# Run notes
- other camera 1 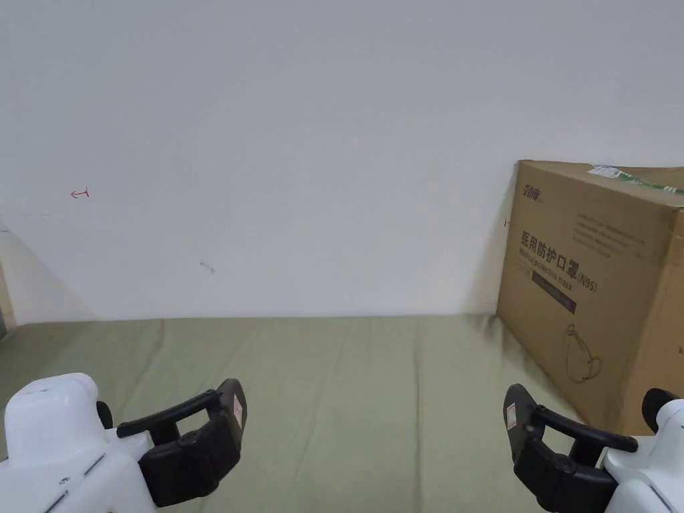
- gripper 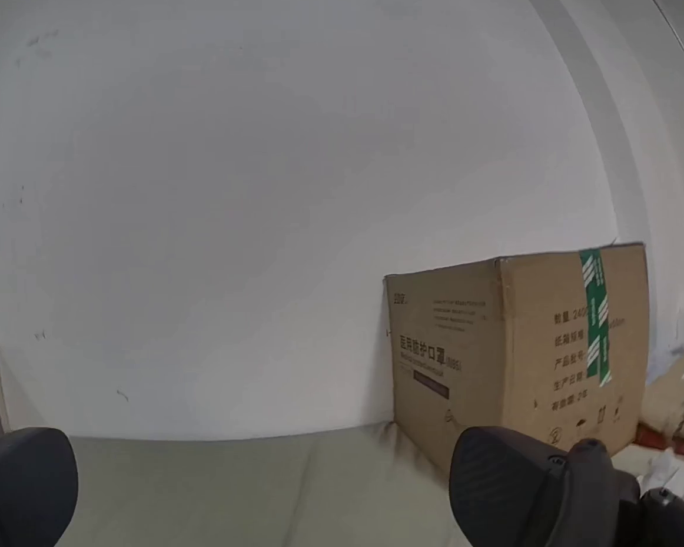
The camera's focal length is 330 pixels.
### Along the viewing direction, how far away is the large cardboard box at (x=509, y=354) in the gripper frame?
533 mm

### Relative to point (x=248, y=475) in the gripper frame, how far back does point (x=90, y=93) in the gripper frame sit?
201 mm

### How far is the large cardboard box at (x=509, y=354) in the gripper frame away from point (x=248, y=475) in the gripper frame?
676 mm

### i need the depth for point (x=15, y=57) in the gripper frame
847 mm

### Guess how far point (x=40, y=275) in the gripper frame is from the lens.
862 mm

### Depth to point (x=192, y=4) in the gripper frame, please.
1055 mm

